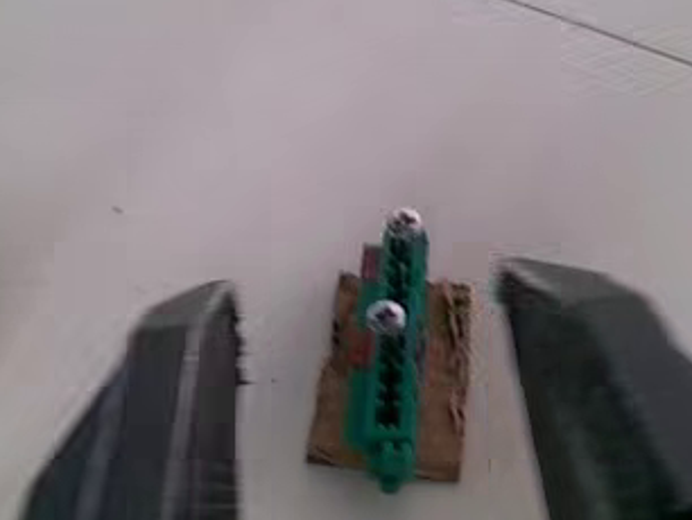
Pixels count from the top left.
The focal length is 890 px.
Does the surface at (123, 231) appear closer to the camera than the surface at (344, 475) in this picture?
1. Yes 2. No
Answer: 2
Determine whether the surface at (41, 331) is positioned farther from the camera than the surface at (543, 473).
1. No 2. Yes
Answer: 2
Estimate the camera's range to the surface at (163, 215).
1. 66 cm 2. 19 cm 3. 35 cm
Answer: 2
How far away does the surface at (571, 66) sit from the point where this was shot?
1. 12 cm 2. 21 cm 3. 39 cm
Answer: 2
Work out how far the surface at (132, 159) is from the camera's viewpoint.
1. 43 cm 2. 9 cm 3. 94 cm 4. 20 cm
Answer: 4
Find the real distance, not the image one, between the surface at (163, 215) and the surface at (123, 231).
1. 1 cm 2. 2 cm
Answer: 1
